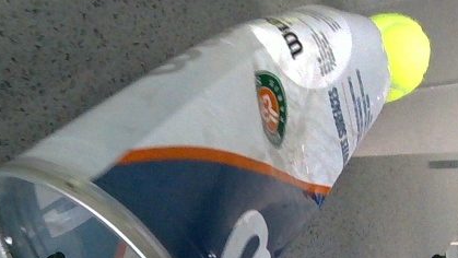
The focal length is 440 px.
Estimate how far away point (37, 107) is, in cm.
14.6
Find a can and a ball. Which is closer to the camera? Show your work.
Can: pixel (172, 194), depth ≈ 10.6 cm
Ball: pixel (404, 40), depth ≈ 30.9 cm
Compare the depths: 10.6 < 30.9
Closer: can
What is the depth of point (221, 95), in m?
0.130
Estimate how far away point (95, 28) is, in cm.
16.7
